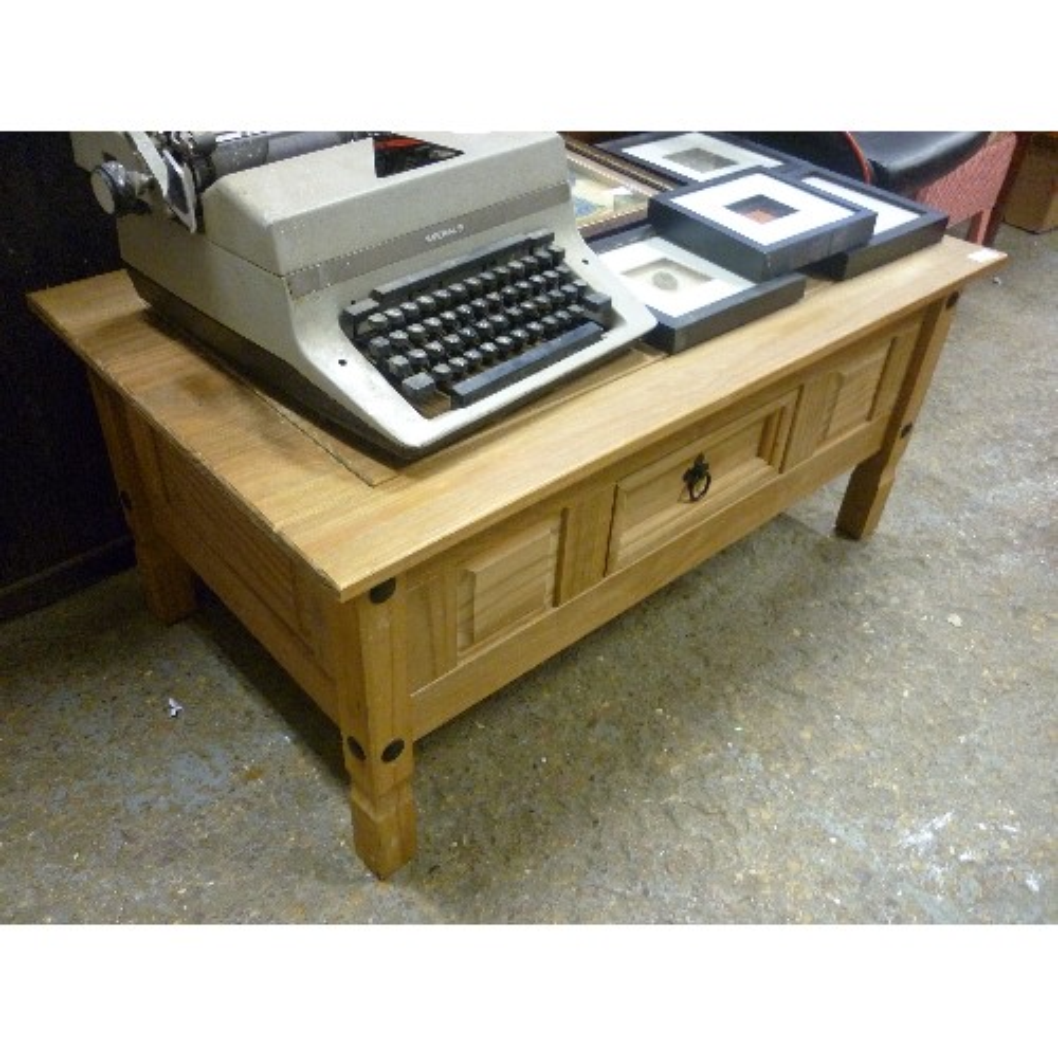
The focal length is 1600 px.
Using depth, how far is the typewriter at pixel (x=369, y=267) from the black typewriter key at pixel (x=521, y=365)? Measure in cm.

~15.2 cm

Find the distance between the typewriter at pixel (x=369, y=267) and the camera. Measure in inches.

~51.7 in

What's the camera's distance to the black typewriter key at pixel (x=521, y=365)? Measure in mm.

~1353 mm

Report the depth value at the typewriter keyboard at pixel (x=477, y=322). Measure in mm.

~1359 mm

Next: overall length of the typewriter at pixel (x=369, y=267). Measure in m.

~0.468 m

